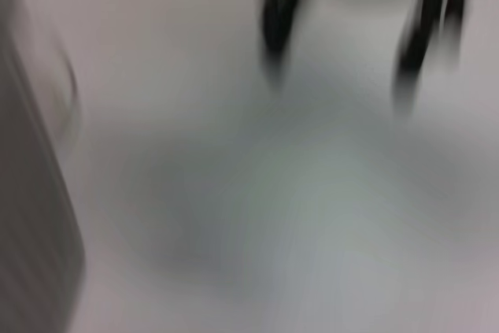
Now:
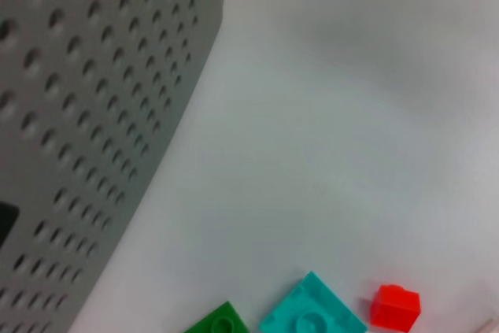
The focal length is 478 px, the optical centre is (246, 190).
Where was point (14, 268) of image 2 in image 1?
out of view
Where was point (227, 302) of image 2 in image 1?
out of view
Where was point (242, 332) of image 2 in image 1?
out of view
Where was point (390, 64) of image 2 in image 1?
[212, 246]
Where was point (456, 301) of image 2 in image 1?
out of view
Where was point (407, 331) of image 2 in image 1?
out of view
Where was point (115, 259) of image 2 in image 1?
out of view
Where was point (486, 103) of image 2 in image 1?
[278, 261]
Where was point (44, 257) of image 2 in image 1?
out of view
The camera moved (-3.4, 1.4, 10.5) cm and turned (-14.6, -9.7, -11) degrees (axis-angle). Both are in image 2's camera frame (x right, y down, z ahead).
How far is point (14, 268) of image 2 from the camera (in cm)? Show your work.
In image 1: out of view, so can't triangulate
Depth by eye ≈ 12.9 cm
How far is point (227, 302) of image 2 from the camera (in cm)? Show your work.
In image 1: out of view, so can't triangulate
Depth by eye ≈ 19.6 cm
